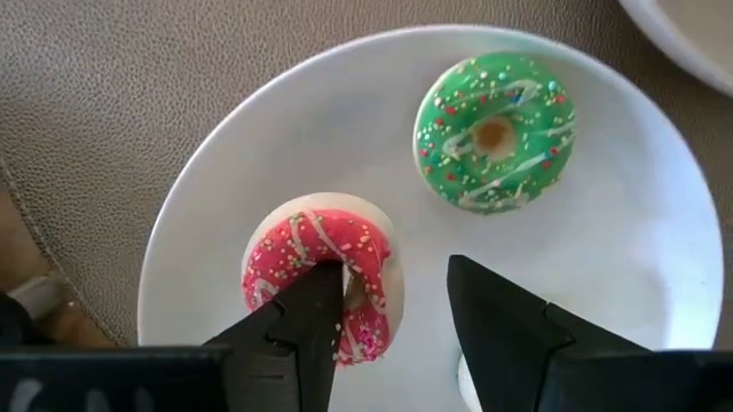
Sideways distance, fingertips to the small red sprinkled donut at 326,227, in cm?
2.1 cm left.
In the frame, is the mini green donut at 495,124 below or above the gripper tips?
Above.
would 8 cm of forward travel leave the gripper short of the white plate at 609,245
No.
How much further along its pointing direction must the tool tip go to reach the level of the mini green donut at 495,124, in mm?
21 mm.
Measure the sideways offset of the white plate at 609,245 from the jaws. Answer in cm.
8.3 cm right.
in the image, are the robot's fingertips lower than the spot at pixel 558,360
No.
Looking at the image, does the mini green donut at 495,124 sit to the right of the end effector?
Yes.
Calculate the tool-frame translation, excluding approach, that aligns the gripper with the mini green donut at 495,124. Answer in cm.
2.9 cm right, 4.1 cm up.
